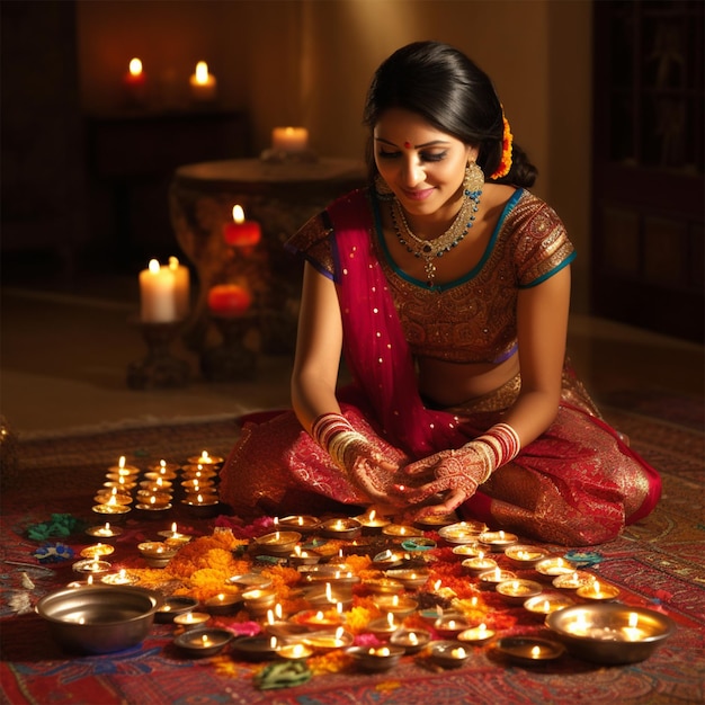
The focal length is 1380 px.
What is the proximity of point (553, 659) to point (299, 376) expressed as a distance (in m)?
0.94

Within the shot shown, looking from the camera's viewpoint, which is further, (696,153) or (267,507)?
(696,153)

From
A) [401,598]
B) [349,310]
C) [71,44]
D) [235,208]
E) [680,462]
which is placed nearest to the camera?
[401,598]

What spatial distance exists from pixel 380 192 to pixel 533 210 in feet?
1.09

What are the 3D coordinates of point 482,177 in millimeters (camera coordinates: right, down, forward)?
(267, -360, 2826)

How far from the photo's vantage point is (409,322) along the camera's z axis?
299cm

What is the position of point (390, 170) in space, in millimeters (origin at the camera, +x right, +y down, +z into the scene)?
(73, -352, 2666)

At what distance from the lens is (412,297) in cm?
296

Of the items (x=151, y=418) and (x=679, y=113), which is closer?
(x=151, y=418)

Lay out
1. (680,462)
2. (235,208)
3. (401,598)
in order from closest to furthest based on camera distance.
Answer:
(401,598) → (680,462) → (235,208)

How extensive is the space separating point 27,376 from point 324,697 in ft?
9.88

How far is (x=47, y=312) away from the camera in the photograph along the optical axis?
6055 mm

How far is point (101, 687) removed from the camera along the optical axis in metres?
2.08

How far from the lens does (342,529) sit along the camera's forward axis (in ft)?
9.05

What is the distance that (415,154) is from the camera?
2627 millimetres

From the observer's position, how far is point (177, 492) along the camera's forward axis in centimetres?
324

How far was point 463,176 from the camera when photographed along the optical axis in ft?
9.05

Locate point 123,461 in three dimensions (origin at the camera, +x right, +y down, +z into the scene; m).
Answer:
(-0.55, 0.26, 3.27)

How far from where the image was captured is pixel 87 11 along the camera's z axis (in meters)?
7.16

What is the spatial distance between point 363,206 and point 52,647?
121cm

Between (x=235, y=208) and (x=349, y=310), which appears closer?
(x=349, y=310)

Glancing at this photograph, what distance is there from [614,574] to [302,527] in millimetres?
641

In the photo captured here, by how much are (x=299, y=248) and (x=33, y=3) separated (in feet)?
13.1
